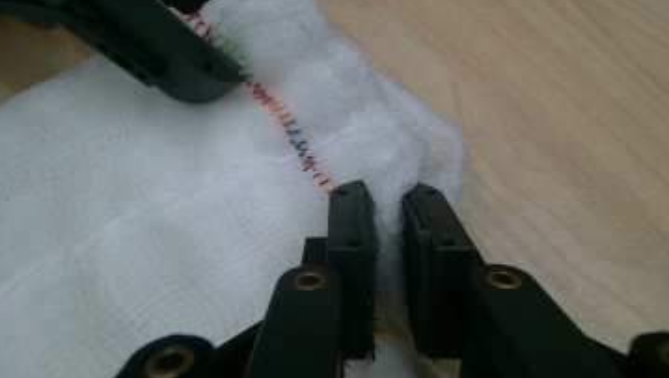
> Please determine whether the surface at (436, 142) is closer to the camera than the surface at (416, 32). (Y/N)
Y.
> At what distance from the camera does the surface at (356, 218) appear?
~3.1 inches.
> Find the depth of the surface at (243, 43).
~4.0 inches.
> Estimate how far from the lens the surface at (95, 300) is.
~3.6 inches.
